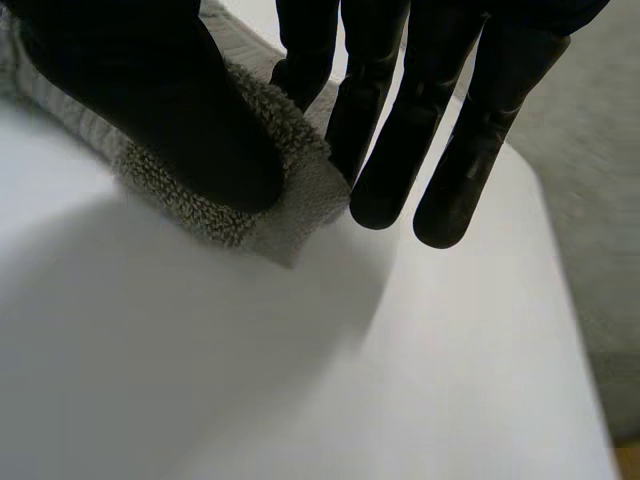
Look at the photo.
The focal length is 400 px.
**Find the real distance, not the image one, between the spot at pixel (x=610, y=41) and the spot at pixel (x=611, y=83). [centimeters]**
Around 5.2 cm

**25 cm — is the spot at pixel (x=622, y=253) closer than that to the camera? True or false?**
False

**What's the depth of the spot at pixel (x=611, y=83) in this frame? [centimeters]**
Around 51.4 cm

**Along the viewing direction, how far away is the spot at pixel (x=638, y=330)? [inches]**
Around 26.2 in

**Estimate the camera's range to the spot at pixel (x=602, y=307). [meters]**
Around 0.671 m

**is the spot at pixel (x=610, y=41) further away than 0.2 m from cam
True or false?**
True

